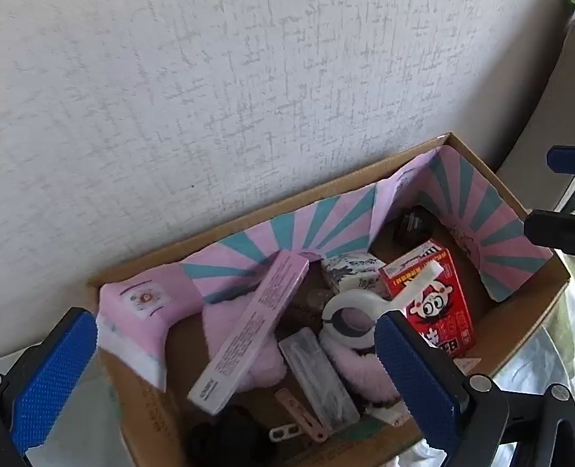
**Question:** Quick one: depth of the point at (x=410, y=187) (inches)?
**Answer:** 10.6 inches.

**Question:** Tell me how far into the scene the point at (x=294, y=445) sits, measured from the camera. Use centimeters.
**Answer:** 19.9 centimeters.

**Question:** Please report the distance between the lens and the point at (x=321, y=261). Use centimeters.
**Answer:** 25.7 centimeters.

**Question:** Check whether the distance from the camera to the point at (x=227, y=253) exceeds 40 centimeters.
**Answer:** No.

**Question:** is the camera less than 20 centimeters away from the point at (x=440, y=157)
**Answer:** No.

